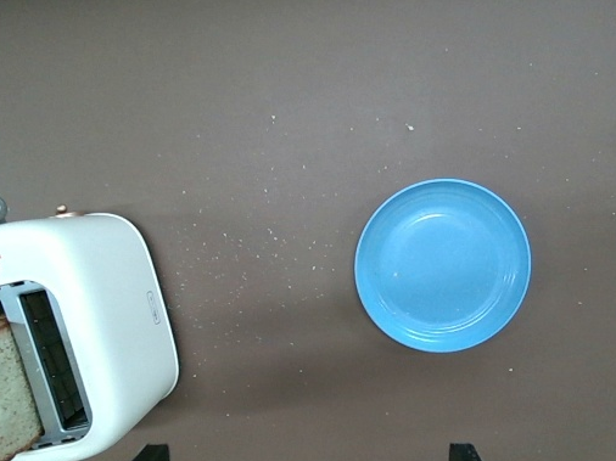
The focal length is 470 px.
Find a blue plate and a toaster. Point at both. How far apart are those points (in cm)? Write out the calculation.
Blue plate: pixel (443, 258), depth: about 54.6 cm
Toaster: pixel (71, 276), depth: about 40.1 cm
Gap in the image plane: about 35.0 cm
Depth gap = 54.6 - 40.1 = 14.5 cm
Total distance = sqrt(gap in the image plane^2 + depth gap^2) = sqrt(35.0^2 + 14.5^2) = 37.9 cm
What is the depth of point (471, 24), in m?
0.51
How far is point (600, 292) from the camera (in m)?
0.56
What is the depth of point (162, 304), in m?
0.55
